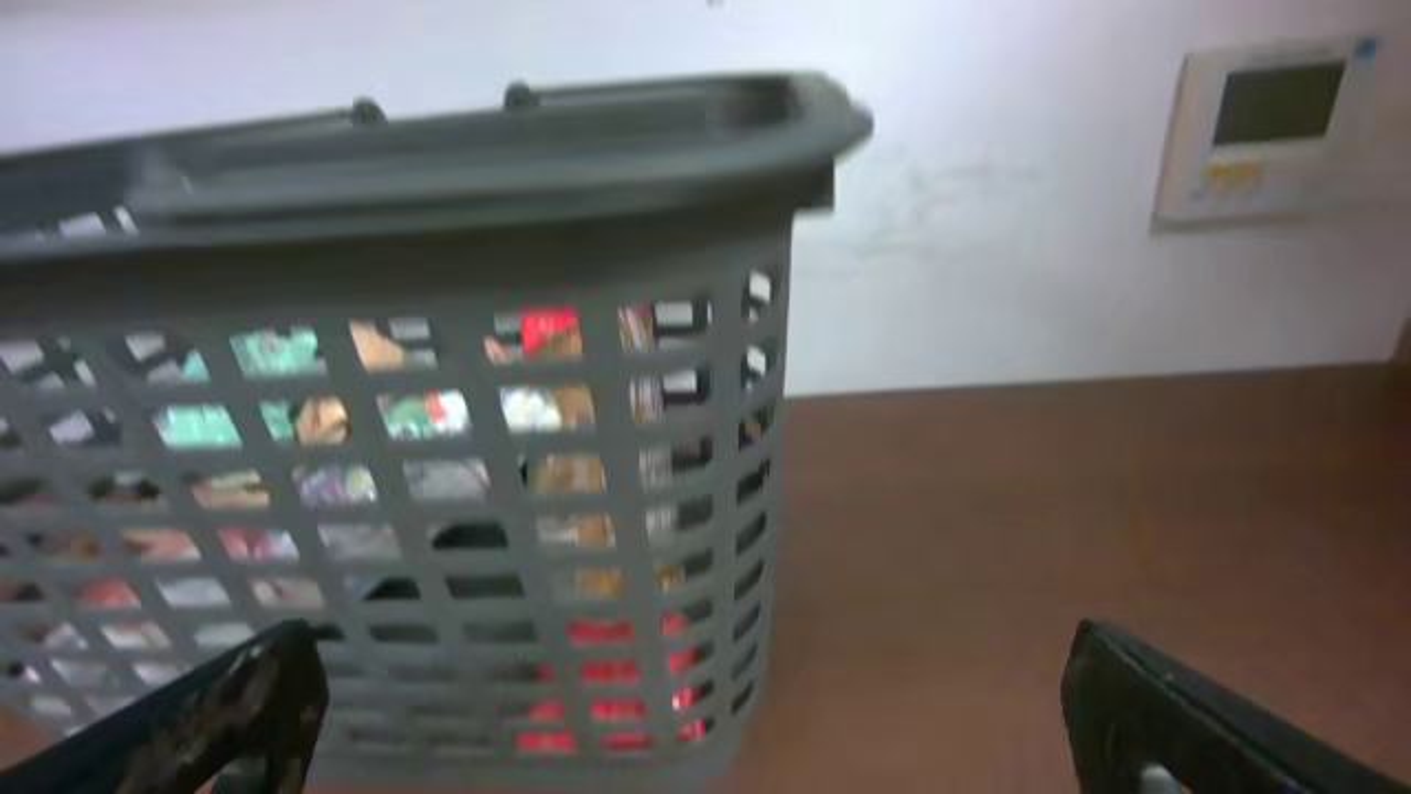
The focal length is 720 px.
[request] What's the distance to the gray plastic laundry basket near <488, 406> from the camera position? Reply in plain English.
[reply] The photo places the gray plastic laundry basket near <488, 406> at a depth of 20.2 centimeters.
